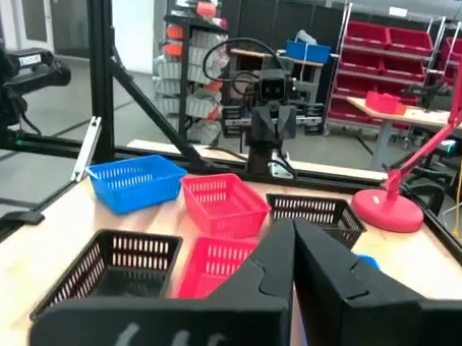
Operator: What is the Euclidean distance from the gripper fingertips to the black basket at (x=122, y=267)? I need it in millimetres. Format: JSON
Robot: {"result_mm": 395}
